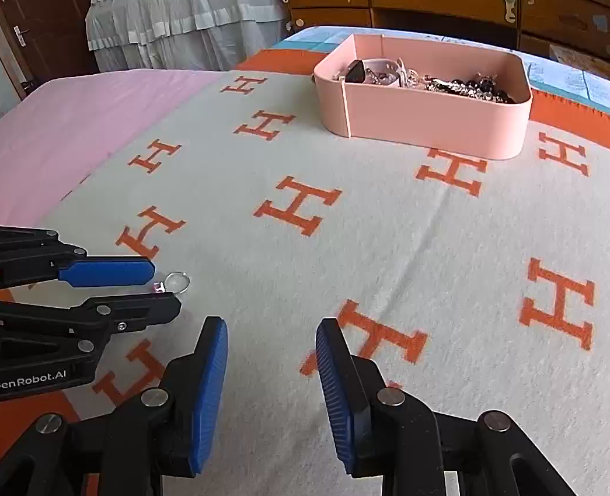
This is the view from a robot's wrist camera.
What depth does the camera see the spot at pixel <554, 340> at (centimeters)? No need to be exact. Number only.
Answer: 14
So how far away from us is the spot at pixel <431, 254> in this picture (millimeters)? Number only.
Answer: 190
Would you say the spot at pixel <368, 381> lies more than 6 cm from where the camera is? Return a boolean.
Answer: true
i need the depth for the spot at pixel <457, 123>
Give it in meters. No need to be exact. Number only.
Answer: 0.23
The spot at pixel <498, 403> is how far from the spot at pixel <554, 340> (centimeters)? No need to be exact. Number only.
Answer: 5
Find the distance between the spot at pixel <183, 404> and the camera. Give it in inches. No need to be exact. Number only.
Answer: 3
